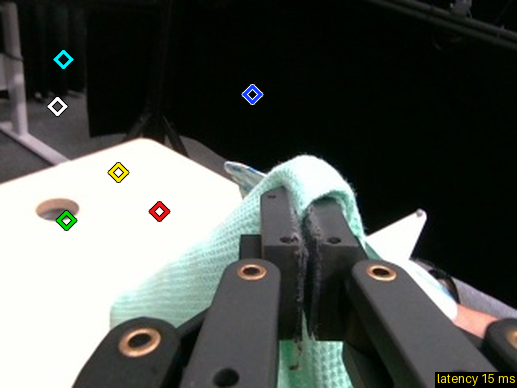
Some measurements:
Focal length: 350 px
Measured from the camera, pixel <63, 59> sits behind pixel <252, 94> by 67.2cm.
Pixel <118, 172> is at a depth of 55.4cm.
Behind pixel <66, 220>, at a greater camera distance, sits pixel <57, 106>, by 166.2cm.
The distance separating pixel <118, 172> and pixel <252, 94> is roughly 93.4cm.
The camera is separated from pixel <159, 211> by 50.2cm.
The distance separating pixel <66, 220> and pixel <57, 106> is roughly 200.5cm.
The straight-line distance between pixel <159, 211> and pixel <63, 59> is 203.4cm.
